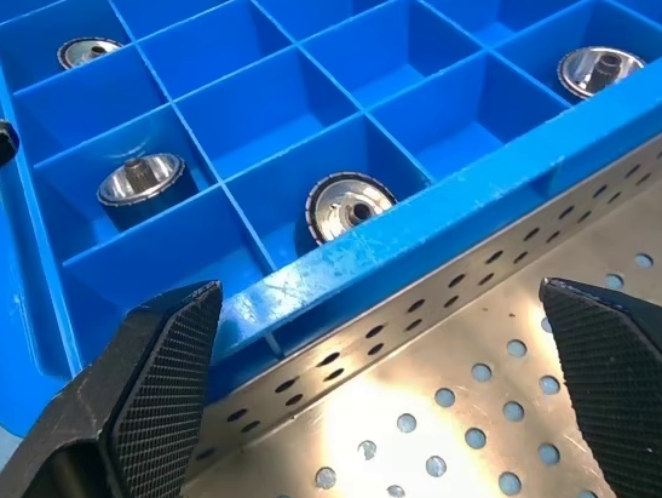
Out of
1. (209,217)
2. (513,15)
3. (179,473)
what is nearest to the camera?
(179,473)

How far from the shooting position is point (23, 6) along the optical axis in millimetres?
231

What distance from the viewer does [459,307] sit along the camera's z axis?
190 millimetres

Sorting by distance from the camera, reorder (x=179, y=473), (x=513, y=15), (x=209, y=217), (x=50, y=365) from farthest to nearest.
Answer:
(x=513, y=15)
(x=209, y=217)
(x=50, y=365)
(x=179, y=473)

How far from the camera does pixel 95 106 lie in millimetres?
214

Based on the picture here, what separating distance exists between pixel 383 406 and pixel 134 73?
7.03 inches

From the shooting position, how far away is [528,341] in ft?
0.601

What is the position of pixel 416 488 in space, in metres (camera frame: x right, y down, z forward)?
(0.029, 0.081, 0.162)

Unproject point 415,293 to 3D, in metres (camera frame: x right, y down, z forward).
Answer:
(0.026, 0.014, 0.150)

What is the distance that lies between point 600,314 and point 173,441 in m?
0.073

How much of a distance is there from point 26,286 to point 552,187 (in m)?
0.153

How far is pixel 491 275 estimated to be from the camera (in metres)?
0.182

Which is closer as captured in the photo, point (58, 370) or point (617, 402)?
point (617, 402)

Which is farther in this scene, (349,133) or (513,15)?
(513,15)

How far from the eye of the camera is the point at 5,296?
12.2 centimetres

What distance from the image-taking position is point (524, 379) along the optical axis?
0.577 ft

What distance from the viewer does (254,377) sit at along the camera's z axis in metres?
0.129

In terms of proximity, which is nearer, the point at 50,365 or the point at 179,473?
the point at 179,473

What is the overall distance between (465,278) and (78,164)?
0.152m

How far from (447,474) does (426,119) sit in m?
0.136

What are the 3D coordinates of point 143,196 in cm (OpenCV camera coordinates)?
(-7.1, -2.0, 18.0)

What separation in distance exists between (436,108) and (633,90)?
74mm

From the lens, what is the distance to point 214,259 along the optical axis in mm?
190
